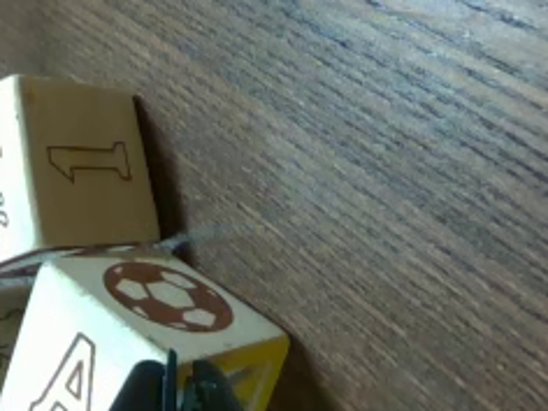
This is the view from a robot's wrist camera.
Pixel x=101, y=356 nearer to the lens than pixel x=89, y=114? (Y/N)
Y

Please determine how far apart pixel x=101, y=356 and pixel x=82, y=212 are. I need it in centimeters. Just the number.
2.8

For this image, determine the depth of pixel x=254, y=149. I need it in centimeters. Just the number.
12.3

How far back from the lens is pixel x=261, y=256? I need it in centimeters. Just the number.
12.4

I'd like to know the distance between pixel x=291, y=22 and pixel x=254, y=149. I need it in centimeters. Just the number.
2.1

